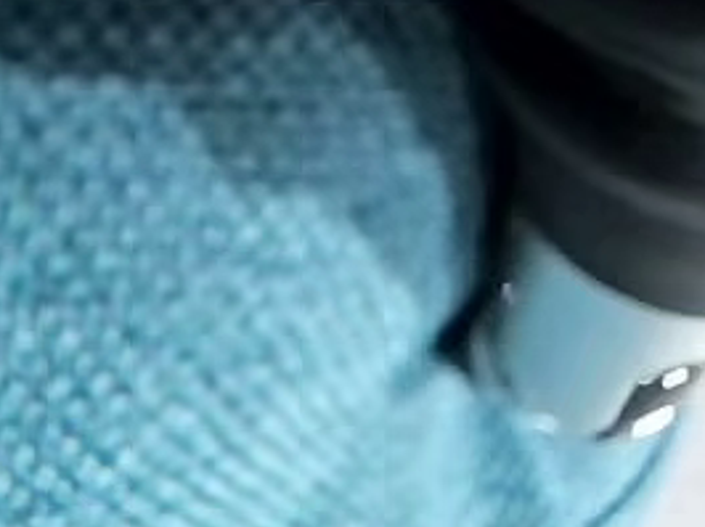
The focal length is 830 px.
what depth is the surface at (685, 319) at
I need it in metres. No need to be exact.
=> Around 0.08 m.
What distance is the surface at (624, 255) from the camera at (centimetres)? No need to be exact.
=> That's 7 cm.
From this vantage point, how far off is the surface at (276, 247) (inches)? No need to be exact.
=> I'd say 3 in.
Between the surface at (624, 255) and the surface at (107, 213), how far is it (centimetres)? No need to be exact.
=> About 5 cm, straight-line.
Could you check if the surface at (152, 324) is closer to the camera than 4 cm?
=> nope
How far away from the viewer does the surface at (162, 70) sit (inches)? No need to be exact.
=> It's about 3 in away.
